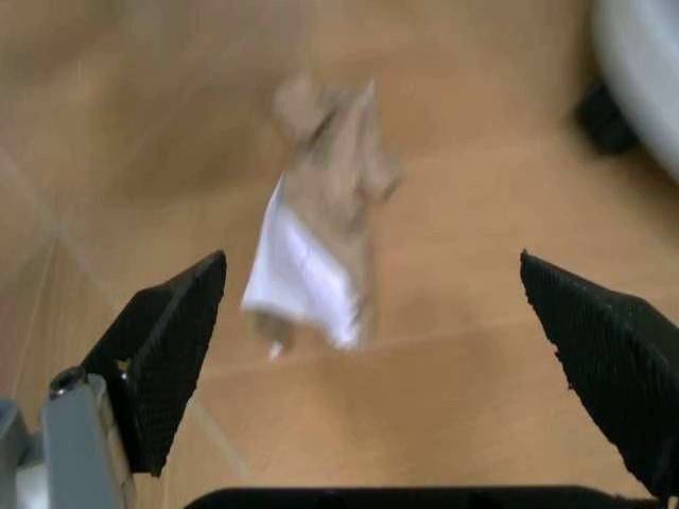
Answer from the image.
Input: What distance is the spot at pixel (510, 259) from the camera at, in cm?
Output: 30.6 centimeters
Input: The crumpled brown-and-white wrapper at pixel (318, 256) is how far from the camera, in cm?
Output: 26.2 centimeters
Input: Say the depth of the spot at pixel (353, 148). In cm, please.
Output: 30.9 centimeters
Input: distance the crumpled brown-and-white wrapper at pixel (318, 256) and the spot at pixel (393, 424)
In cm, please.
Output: 11.3 centimeters
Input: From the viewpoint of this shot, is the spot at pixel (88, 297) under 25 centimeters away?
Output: no
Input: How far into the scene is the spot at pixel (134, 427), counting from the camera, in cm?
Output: 7.1 centimeters
